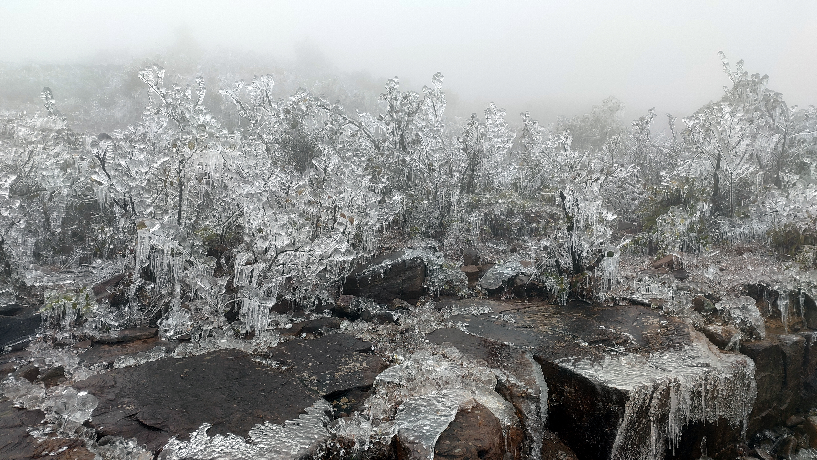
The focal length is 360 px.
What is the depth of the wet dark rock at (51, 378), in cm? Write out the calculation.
Opposite edges: (44, 384), (64, 369)
Real size ≈ 23.9 cm
Size in the image = √((64 - 44)² + (384 - 369)²) = 25 px
Distance = focal length × real size / size in the image = 360 × 23.9 / 25 = 344.2 cm
